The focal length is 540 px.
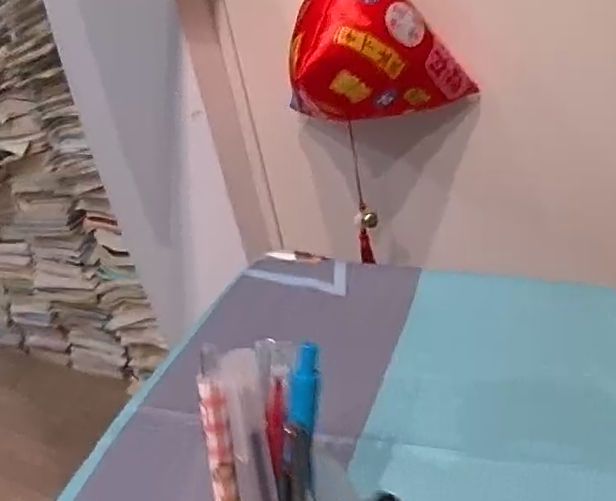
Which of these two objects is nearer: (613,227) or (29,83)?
(613,227)

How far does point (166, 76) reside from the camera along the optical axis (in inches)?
25.02

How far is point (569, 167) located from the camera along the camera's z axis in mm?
544

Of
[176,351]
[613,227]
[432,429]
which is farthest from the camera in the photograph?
[613,227]

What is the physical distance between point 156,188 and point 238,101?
6.72 inches

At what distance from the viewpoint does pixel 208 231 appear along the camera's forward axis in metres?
0.745

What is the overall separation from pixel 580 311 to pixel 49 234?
1053 millimetres

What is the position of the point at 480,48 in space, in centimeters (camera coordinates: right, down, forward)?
(17.6, -22.4, 52.4)

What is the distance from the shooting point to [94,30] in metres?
0.636

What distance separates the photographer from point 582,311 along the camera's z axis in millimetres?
367

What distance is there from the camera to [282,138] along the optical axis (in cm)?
69.3

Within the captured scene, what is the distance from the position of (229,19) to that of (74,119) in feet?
1.240

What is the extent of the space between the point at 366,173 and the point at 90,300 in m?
0.743

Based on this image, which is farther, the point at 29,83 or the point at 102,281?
the point at 102,281

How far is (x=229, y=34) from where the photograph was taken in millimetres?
640

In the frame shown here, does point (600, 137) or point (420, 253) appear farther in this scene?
point (420, 253)

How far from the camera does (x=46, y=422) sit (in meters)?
1.161

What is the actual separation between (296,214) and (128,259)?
1.416 feet

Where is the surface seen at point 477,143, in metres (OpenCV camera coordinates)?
(0.188, -0.128, 0.583)

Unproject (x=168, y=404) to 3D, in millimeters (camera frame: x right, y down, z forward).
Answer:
(-100, 106, 362)

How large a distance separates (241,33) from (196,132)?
139 millimetres

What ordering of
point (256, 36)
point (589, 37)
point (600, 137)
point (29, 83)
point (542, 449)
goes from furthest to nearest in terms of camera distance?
point (29, 83), point (256, 36), point (600, 137), point (589, 37), point (542, 449)

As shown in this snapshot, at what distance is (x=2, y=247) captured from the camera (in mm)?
1216
